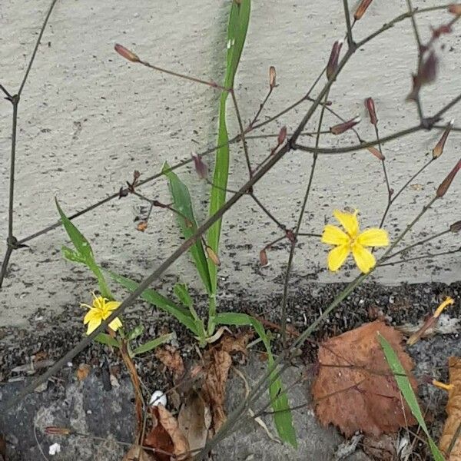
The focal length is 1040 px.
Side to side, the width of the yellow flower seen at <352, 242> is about 1.6 centimeters.
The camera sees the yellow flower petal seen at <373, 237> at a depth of 25.3 centimeters.
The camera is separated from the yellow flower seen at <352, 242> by 25.4 centimeters.
